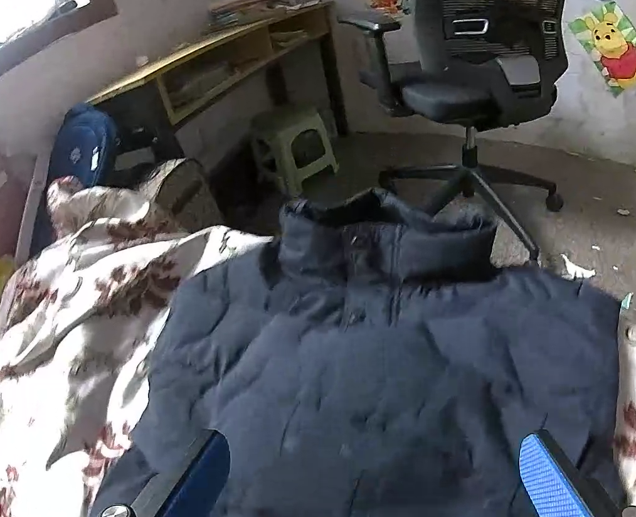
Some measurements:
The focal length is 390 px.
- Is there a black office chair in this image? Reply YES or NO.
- YES.
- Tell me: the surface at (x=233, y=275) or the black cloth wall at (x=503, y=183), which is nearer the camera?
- No black cloth wall visible.
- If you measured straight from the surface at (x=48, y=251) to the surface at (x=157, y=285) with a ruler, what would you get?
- 0.285 metres.
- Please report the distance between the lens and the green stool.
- 1.523 metres.
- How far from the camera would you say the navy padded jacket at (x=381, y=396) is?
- 0.290 metres.
